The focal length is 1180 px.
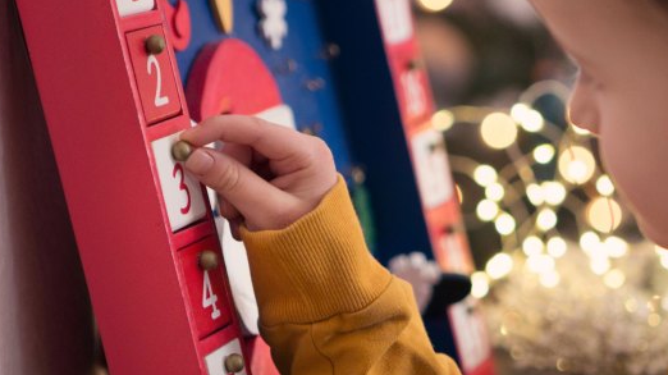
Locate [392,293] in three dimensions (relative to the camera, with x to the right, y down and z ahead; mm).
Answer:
(38, 69, 772)

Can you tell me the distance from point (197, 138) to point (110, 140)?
0.05m

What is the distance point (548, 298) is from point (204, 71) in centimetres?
64

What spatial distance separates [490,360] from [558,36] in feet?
1.83

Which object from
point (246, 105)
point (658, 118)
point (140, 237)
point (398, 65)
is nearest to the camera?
point (658, 118)

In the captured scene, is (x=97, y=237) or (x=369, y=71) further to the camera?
(x=369, y=71)

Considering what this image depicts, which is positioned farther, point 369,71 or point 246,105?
point 369,71

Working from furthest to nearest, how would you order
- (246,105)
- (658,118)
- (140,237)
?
(246,105)
(140,237)
(658,118)

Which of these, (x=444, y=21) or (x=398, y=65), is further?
(x=444, y=21)

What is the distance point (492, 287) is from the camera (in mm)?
1782

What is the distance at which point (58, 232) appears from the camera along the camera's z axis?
0.82 metres

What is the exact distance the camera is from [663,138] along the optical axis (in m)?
0.59

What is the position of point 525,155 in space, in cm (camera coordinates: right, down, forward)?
(30, -5, 184)

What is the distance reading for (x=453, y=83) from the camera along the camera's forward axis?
1882 millimetres

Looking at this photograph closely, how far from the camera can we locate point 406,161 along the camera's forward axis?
1085 millimetres

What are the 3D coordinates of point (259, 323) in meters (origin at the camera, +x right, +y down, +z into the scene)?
(-0.05, 0.09, 0.76)

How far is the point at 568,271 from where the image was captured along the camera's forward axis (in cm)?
138

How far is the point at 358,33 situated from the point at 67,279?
0.38 m

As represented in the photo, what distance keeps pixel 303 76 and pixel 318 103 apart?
3 cm

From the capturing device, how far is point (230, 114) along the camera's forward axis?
0.77 meters

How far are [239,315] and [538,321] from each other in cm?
62

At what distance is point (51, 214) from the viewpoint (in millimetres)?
808

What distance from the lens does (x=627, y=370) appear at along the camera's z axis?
122 centimetres
